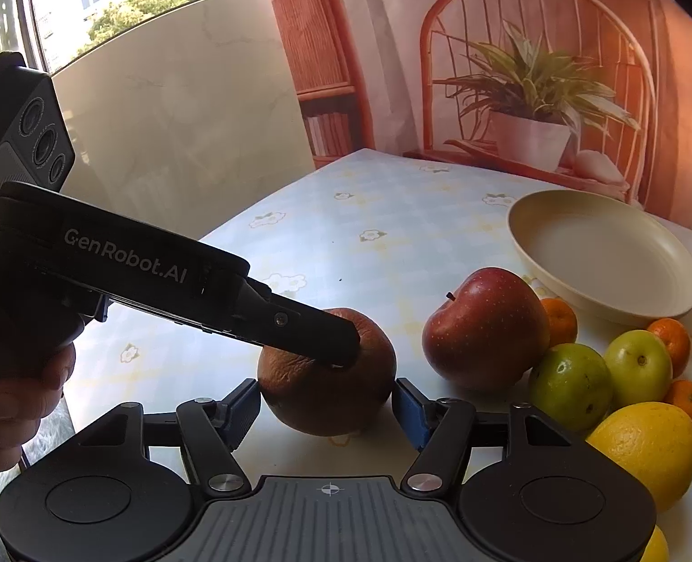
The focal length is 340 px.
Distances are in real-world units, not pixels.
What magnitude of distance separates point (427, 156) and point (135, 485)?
26.33 inches

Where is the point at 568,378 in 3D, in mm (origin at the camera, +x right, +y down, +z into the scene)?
(102, 42, 125)

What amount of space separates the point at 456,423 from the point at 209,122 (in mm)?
1003

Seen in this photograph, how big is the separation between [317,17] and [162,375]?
0.69m

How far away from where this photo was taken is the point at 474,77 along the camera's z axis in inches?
17.93

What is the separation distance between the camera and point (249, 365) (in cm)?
22.0

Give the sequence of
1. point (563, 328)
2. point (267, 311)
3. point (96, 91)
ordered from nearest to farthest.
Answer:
point (267, 311), point (563, 328), point (96, 91)

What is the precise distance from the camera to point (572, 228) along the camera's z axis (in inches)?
10.91

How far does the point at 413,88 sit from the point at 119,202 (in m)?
0.89

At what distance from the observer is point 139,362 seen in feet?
0.79

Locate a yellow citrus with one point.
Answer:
(645, 450)

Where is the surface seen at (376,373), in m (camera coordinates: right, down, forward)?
(0.012, 0.034, 0.122)

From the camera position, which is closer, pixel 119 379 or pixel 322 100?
pixel 119 379

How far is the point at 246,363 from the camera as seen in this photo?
0.726ft

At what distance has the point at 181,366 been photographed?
0.23 metres

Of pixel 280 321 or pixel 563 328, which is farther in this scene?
pixel 563 328

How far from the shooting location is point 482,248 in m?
0.28

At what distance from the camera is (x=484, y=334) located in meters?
0.14

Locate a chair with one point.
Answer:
(640, 81)
